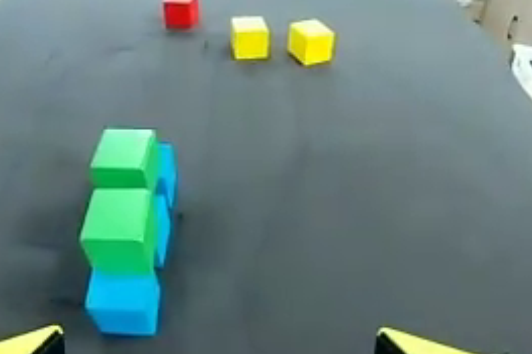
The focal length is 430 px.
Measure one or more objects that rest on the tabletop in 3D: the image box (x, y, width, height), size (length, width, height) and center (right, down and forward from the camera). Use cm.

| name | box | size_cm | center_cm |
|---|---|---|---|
| blue cube | [85, 271, 75, 65] | [3.2, 2.2, 3.0] | [-6.9, 6.7, 19.8] |

